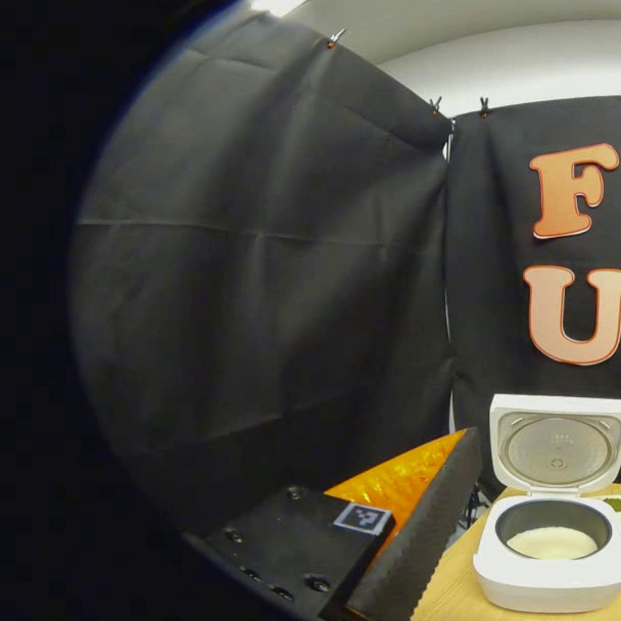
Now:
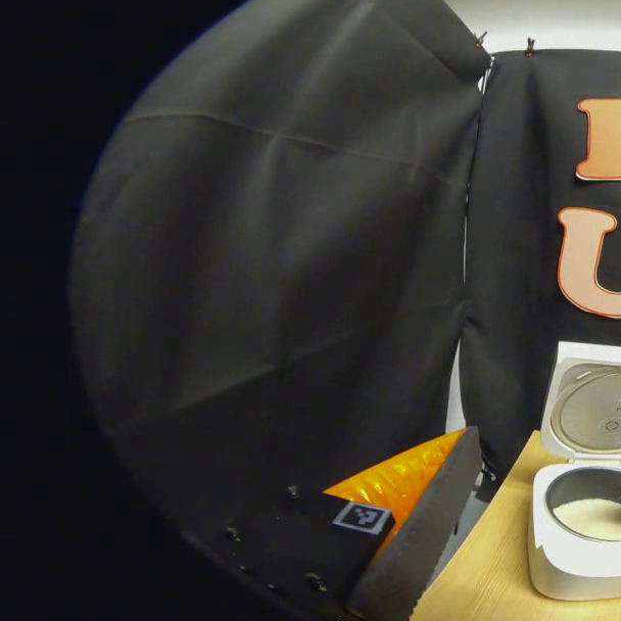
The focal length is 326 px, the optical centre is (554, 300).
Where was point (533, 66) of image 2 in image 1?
[488, 127]
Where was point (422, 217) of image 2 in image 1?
[399, 287]
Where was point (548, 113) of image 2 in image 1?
[506, 174]
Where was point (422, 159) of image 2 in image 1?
[392, 237]
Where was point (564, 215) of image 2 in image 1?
[527, 273]
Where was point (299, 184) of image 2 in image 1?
[286, 274]
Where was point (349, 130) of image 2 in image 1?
[321, 223]
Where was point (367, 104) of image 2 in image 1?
[332, 197]
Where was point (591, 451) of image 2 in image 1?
[544, 485]
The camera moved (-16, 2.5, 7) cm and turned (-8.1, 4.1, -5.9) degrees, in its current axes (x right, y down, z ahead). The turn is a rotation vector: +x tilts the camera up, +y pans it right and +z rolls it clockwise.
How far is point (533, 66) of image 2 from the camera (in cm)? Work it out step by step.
Same point in image 1: (488, 127)
Lens distortion: too large to triangulate
Depth by eye ≈ 83.5 cm
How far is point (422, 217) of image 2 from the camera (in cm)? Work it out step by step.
Same point in image 1: (399, 287)
Lens distortion: too large to triangulate
Depth by eye ≈ 72.8 cm
